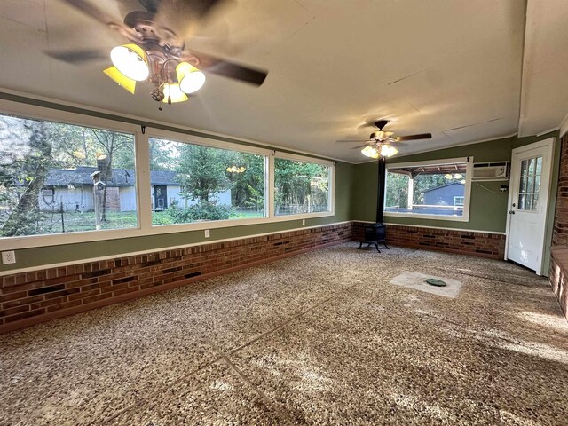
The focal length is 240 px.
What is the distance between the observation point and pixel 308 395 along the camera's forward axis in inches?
62.9

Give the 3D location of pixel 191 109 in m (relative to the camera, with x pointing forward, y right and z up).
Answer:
(2.98, -1.16, 1.29)

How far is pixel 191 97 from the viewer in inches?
103

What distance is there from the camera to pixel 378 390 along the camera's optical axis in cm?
164

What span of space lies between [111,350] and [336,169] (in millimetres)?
5884

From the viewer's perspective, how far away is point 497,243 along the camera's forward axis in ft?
16.6

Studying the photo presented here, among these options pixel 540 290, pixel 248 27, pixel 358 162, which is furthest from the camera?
pixel 358 162

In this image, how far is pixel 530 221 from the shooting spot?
13.9 ft

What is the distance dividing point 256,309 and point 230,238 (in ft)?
5.47

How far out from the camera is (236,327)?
243 cm

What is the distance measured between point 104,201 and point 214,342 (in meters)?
2.23

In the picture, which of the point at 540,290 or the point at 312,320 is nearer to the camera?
the point at 312,320

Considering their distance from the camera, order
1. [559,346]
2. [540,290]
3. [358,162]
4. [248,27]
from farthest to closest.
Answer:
[358,162] → [540,290] → [559,346] → [248,27]

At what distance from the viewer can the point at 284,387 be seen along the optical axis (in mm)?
1662

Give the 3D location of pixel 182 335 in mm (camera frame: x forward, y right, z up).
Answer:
(2297, -979, -1176)

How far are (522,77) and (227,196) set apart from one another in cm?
399

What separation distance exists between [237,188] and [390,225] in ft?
14.5

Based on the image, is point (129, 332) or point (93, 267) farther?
point (93, 267)

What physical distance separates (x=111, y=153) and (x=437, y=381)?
4036mm

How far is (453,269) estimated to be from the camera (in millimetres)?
4352

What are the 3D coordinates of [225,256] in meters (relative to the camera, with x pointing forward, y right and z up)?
(4.12, -1.01, -0.76)

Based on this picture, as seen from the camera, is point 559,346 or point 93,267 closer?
point 559,346

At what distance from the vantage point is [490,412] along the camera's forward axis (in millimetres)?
1477
